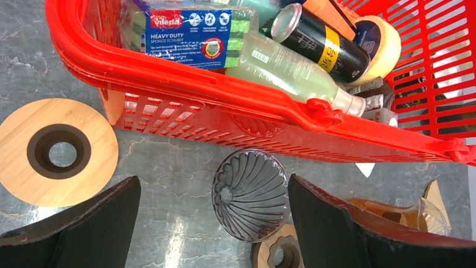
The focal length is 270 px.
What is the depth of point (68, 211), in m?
0.094
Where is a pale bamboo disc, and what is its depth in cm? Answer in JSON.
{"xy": [51, 121], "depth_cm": 28.8}
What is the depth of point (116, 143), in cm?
31.4
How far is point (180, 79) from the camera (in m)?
0.123
